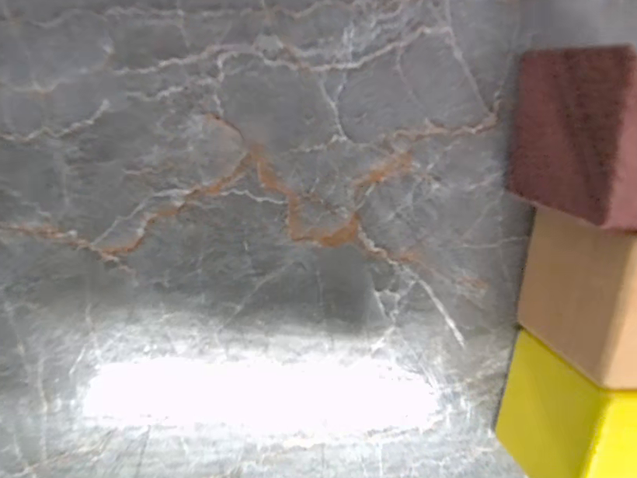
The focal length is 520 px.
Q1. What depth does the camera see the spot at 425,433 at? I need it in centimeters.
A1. 13.8 centimeters.

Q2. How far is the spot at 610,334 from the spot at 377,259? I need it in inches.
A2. 1.8 inches.

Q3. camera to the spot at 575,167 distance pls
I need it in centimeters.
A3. 10.5 centimeters.

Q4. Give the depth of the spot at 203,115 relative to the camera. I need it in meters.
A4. 0.103 meters.

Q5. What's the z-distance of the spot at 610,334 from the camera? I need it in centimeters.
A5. 10.7 centimeters.

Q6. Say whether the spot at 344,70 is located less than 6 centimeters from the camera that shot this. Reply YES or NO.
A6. NO.

